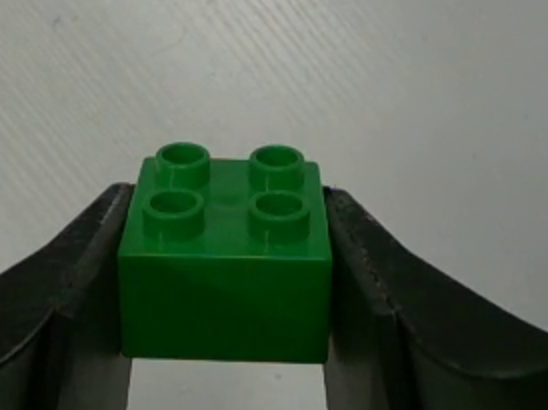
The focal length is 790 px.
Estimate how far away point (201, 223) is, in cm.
11.9
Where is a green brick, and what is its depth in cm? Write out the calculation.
Location: (225, 245)
Edge pixels: (121, 250), (328, 255)
Apparent size = √((328 − 121)² + (255 − 250)²) = 207 px
Actual size ≈ 3.0 cm
Distance from the camera = focal length × actual size ÷ apparent size = 790 × 3.0 ÷ 207 = 11.4 cm
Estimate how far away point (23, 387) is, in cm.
7.0
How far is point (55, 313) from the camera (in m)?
0.086
